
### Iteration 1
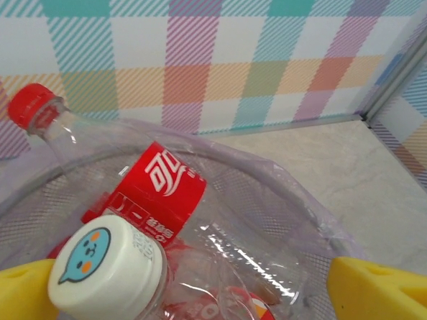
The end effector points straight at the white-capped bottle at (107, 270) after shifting 2 centimetres left and 1 centimetre up.

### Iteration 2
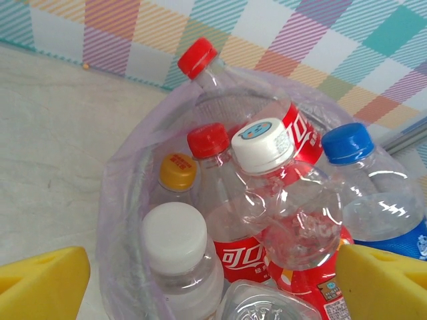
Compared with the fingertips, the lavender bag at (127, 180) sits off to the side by 5 centimetres left.
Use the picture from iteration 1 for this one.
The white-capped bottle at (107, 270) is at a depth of 7 centimetres.
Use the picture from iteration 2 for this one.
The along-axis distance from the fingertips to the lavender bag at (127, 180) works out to 7 centimetres.
